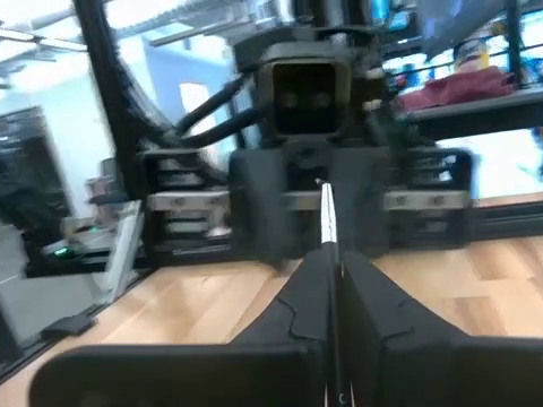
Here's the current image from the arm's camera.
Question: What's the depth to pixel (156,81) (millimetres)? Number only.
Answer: 4991

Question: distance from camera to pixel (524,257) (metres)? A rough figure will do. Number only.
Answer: 0.36

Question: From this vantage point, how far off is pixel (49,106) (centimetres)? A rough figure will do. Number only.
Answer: 433

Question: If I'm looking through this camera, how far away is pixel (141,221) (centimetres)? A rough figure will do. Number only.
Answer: 55

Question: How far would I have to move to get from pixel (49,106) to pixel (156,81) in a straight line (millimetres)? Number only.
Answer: 1313

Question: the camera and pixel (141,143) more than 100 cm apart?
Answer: no

